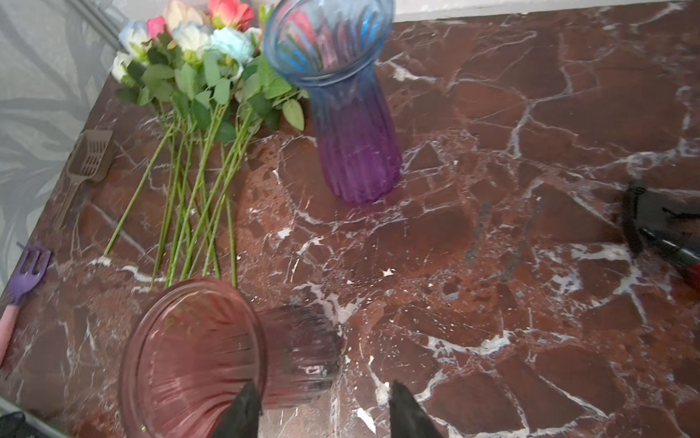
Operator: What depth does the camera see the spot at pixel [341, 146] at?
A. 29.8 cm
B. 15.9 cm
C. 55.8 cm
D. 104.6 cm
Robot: A
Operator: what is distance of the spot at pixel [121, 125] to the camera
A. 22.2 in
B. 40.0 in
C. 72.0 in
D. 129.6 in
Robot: A
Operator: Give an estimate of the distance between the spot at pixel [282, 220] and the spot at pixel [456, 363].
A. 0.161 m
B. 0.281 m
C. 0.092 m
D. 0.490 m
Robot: B
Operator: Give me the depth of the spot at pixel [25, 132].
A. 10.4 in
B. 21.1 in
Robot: B
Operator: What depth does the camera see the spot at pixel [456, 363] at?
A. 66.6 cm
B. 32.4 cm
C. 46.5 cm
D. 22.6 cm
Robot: B
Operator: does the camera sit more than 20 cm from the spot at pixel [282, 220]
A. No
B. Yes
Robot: B
